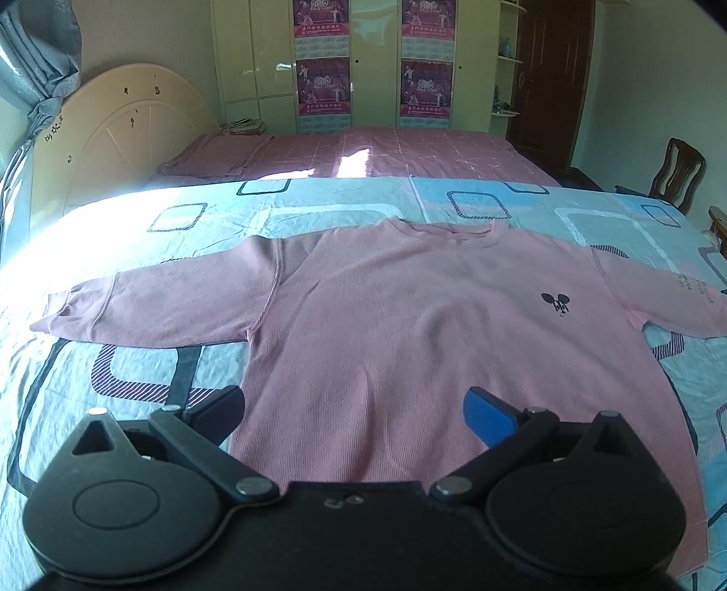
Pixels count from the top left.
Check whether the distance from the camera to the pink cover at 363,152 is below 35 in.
No
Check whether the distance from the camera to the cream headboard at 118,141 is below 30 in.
No
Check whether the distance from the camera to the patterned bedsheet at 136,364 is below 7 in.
No
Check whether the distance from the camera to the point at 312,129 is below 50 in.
No
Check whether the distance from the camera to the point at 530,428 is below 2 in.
No
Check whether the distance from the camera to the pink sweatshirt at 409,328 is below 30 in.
Yes
